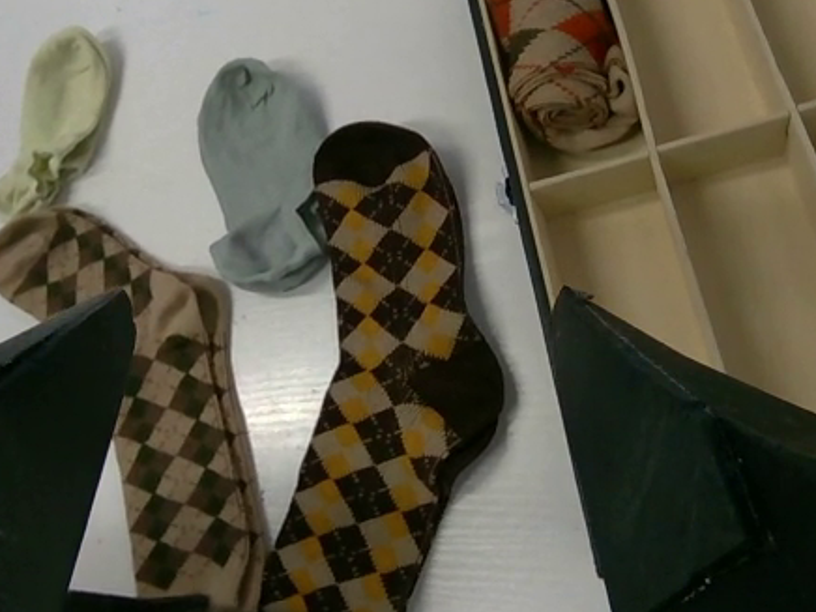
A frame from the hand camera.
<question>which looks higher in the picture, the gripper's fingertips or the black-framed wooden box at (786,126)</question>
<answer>the black-framed wooden box at (786,126)</answer>
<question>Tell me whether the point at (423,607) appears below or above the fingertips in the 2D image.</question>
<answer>below</answer>
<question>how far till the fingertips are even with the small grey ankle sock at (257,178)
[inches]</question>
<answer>approx. 9.3 in</answer>
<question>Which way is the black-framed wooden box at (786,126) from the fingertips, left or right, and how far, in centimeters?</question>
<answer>19.0 cm to the right</answer>
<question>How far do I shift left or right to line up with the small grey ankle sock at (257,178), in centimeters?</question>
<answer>6.5 cm to the left</answer>
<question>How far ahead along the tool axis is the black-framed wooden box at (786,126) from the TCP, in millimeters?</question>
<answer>approx. 158 mm</answer>
